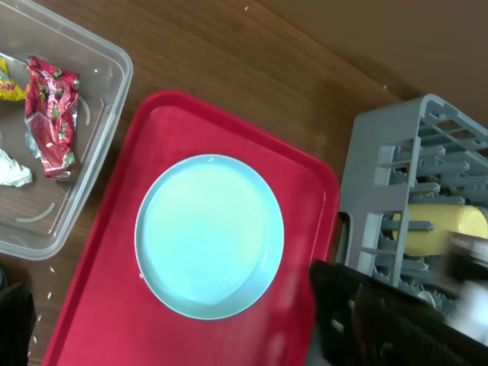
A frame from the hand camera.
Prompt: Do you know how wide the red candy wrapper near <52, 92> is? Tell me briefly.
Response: It measures about 47 mm.

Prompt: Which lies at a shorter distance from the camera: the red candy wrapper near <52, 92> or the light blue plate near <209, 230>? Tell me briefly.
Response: the red candy wrapper

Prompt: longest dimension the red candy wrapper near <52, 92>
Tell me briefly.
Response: 110 mm, roughly.

